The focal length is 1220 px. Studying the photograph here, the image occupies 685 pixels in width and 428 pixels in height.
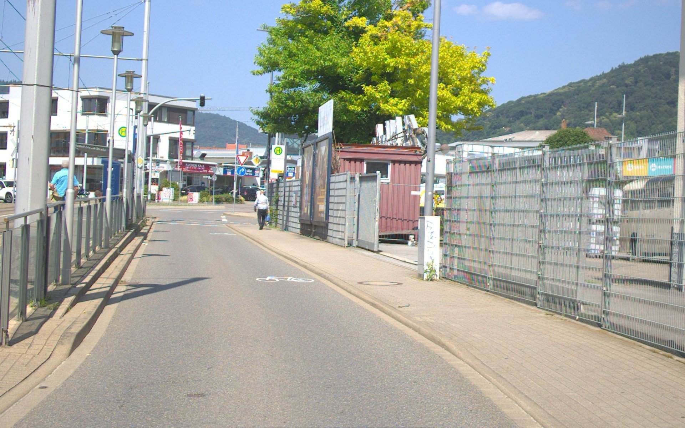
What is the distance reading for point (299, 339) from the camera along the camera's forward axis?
12.6 m

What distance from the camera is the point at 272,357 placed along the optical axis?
11055 mm

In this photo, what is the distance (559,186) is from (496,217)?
14.8ft

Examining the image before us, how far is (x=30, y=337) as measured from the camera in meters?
11.1

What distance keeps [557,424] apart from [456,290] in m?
10.5

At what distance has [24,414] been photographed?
8.16 metres

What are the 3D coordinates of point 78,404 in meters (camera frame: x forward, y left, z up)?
(8.63, 1.85, -1.36)

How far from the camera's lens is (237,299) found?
16.9 m

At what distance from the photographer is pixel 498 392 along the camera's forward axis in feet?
31.0

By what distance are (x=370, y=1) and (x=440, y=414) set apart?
1887 inches

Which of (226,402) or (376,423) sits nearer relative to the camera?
(376,423)

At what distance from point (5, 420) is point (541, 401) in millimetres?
3874

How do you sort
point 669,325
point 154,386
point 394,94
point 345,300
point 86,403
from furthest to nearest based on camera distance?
point 394,94 → point 345,300 → point 669,325 → point 154,386 → point 86,403

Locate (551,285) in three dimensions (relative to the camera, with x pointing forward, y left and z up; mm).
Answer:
(15804, -2735, -976)

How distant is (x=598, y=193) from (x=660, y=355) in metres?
2.87

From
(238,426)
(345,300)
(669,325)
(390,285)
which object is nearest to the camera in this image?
(238,426)

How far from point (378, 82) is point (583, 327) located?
40.4m

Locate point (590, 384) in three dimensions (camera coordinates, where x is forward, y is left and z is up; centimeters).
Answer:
(988, -202, -140)

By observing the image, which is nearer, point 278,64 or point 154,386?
point 154,386

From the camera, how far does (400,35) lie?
166 feet

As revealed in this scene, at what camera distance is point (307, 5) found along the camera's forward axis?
54056mm

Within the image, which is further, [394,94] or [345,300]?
[394,94]

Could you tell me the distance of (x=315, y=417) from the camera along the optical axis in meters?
8.37
